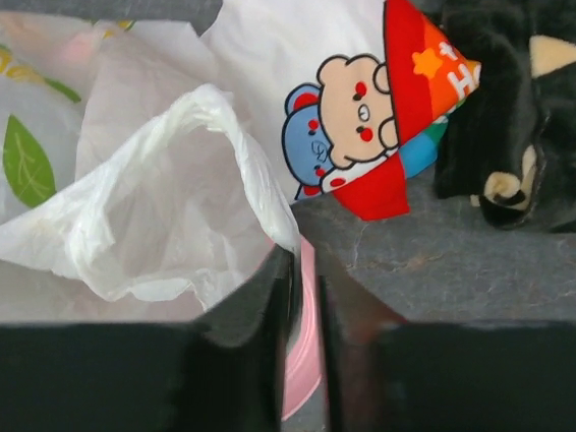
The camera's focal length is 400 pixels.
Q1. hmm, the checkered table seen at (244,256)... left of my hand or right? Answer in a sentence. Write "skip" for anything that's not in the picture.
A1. skip

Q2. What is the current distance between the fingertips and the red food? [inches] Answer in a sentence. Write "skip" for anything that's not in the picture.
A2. skip

